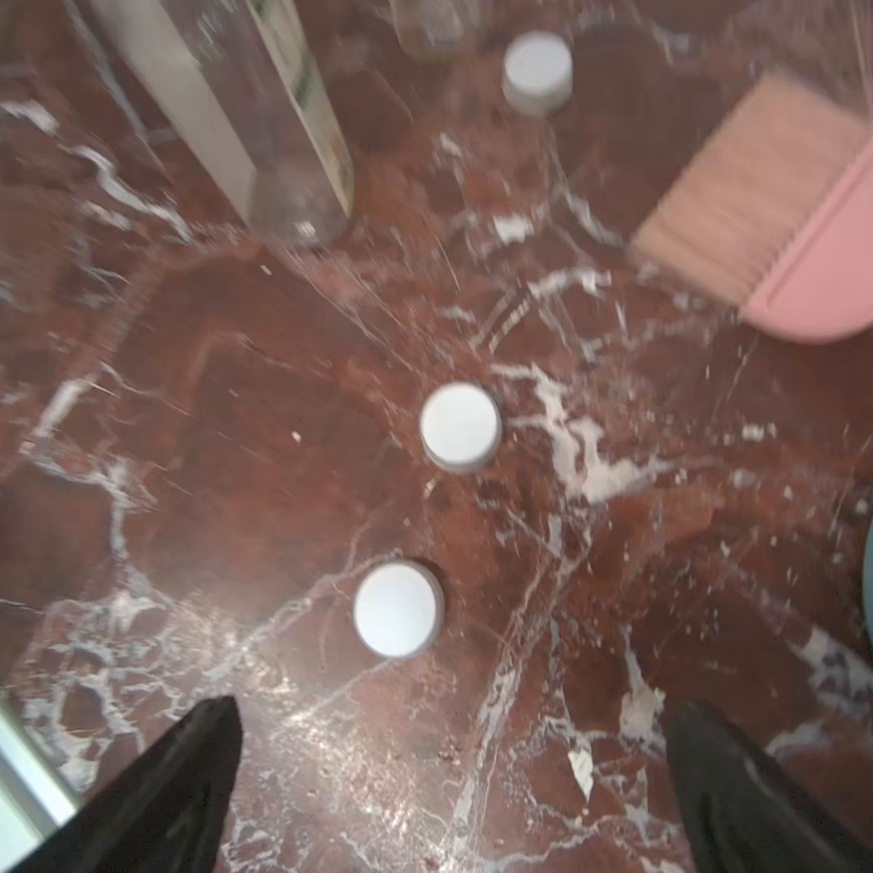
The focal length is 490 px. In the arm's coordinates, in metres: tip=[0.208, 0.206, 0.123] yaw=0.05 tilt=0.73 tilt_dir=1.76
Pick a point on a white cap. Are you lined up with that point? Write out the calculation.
White cap: at (401, 592)
Going straight down, the gripper lands at: (489, 641)
Offset right in the picture ≈ -0.039 m
Offset up in the picture ≈ 0.020 m
Picture right, in the arm's axes = (cos(yaw), sin(yaw)) = (cos(0.05), sin(0.05)) = (0.999, 0.050)
Picture up, in the arm's axes = (-sin(yaw), cos(yaw)) = (-0.050, 0.999)
Move = offset right × picture right + offset up × picture up = -0.039 × (0.999, 0.050) + 0.020 × (-0.050, 0.999) = (-0.040, 0.018) m
Target = tip + move = (0.208, 0.206) + (-0.040, 0.018) = (0.168, 0.224) m
Length of the move = √((-0.040)² + 0.018²) = 0.044 m
Lined up (within 0.02 m)? 0.044 ≥ 0.02, so no
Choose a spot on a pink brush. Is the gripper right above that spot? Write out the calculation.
Pink brush: at (798, 216)
Going straight down, the gripper lands at: (489, 641)
Offset right in the picture ≈ 0.159 m
Offset up in the picture ≈ 0.191 m
Picture right, in the arm's axes = (cos(yaw), sin(yaw)) = (cos(0.05), sin(0.05)) = (0.999, 0.050)
Picture up, in the arm's axes = (-sin(yaw), cos(yaw)) = (-0.050, 0.999)
Move = offset right × picture right + offset up × picture up = 0.159 × (0.999, 0.050) + 0.191 × (-0.050, 0.999) = (0.149, 0.199) m
Target = tip + move = (0.208, 0.206) + (0.149, 0.199) = (0.357, 0.405) m
Length of the move = √(0.149² + 0.199²) = 0.249 m
Lined up (within 0.02 m)? 0.249 ≥ 0.02, so no
